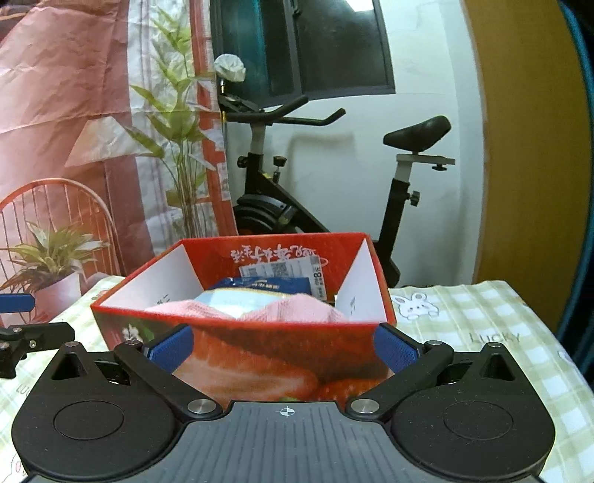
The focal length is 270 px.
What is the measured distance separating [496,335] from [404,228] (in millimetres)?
919

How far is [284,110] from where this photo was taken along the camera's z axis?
734 millimetres

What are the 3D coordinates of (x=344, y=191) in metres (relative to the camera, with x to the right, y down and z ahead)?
(0.279, -0.312, 1.233)

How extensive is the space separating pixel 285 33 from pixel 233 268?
1.491 m

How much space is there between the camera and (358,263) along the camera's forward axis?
36.9 cm

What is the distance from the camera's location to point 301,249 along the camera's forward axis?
412 mm

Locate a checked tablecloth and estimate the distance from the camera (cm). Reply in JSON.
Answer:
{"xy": [483, 327], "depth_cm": 32.9}

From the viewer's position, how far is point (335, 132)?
1.156 m

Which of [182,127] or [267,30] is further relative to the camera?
[267,30]

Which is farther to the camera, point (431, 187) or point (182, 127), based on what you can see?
point (431, 187)

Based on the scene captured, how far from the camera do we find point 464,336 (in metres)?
0.322

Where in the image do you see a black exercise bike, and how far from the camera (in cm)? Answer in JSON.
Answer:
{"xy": [297, 207], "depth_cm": 108.1}

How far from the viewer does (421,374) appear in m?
0.064

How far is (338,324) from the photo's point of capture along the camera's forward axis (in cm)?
19.2

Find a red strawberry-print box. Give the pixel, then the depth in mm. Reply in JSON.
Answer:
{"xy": [259, 372], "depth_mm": 223}

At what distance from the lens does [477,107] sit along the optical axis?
1.968 feet

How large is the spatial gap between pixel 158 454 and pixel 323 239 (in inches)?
14.88

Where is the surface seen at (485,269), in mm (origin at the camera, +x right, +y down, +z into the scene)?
(472, 24, 524)

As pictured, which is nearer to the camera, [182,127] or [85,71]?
[85,71]

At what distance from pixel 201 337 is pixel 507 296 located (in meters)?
0.509

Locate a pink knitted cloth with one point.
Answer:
(297, 310)
